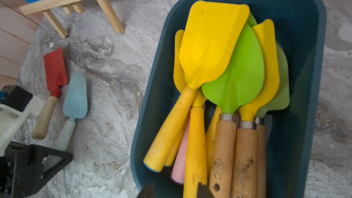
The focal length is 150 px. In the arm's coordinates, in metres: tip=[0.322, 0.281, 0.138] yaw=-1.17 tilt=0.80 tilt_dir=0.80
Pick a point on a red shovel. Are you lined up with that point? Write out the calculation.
Red shovel: pixel (55, 72)
Going straight down, the gripper lands at: (202, 175)
Gap right in the picture ≈ -0.347 m
Gap up in the picture ≈ 0.184 m
Picture right, in the arm's axes = (cos(yaw), sin(yaw)) = (cos(-1.17), sin(-1.17)) = (0.390, -0.921)
Picture up, in the arm's axes = (-sin(yaw), cos(yaw)) = (0.921, 0.390)
Move = gap right × picture right + gap up × picture up = -0.347 × (0.390, -0.921) + 0.184 × (0.921, 0.390) = (0.034, 0.391) m
New position = tip + move = (0.322, 0.281) + (0.034, 0.391) = (0.356, 0.672) m
Length of the move = √(0.034² + 0.391²) = 0.392 m
Lined up (within 0.02 m)? 0.392 ≥ 0.02, so no
